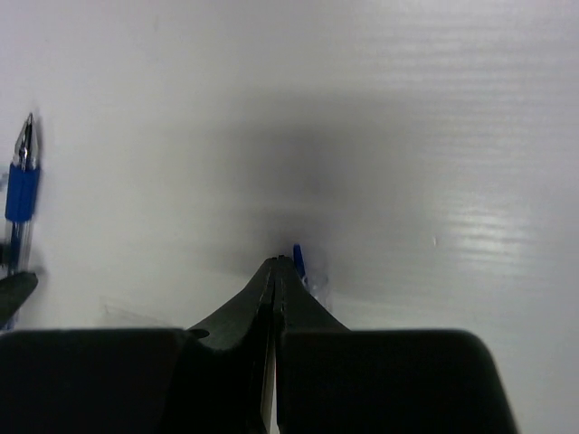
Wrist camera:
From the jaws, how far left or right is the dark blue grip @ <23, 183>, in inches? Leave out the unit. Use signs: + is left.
4.5

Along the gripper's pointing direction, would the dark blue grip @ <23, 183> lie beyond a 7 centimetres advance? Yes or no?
no

